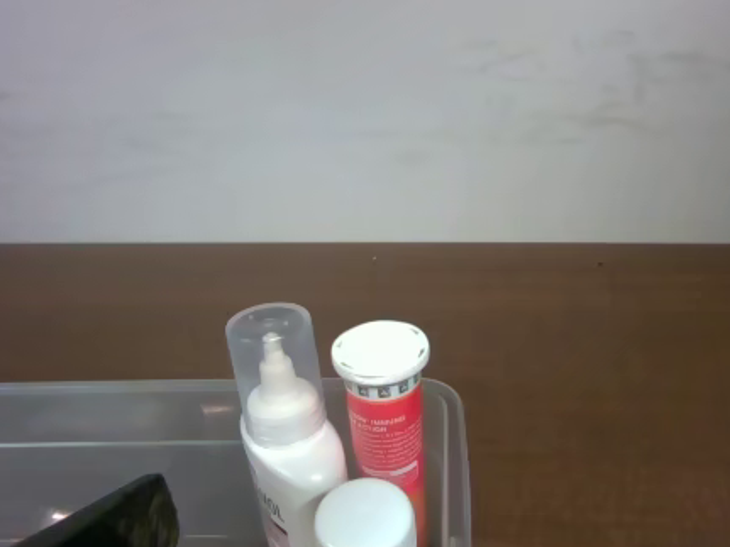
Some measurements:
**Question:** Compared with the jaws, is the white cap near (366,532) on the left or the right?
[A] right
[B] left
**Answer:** [B] left

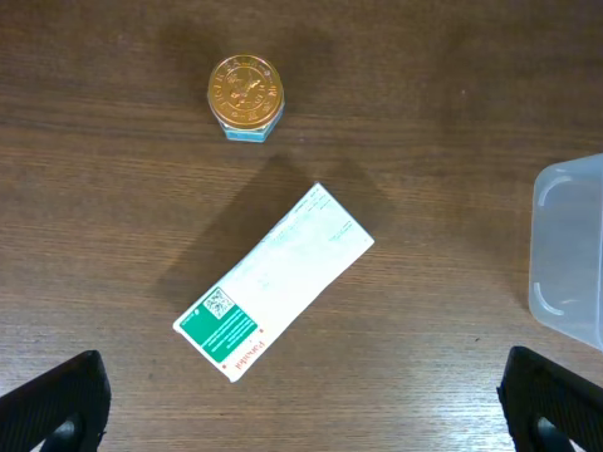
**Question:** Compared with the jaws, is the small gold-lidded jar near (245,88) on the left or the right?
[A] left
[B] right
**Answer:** [A] left

